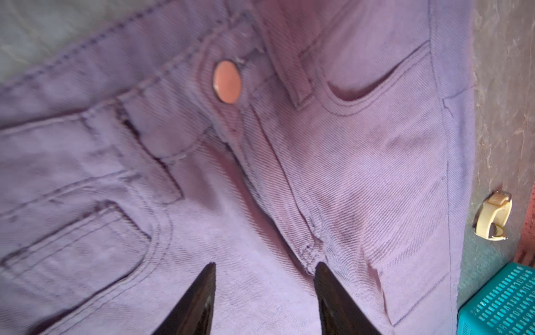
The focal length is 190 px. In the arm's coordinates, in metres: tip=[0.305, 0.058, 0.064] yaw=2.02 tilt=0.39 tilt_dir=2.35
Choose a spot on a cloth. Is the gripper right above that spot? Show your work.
Cloth: at (153, 180)
Going straight down, the gripper lands at: (239, 218)
Gap right in the image ≈ -0.049 m
Gap up in the image ≈ 0.035 m
Image right, in the arm's axes = (cos(yaw), sin(yaw)) = (cos(2.02), sin(2.02)) = (-0.434, 0.901)
Image up, in the arm's axes = (-sin(yaw), cos(yaw)) = (-0.901, -0.434)
Move = gap right × image right + gap up × image up = -0.049 × (-0.434, 0.901) + 0.035 × (-0.901, -0.434) = (-0.010, -0.059) m
New position = tip + move = (0.305, 0.058) + (-0.010, -0.059) = (0.295, -0.001) m
Length of the move = √((-0.010)² + (-0.059)²) = 0.060 m
Lined up (within 0.02 m)? 0.060 ≥ 0.02, so no
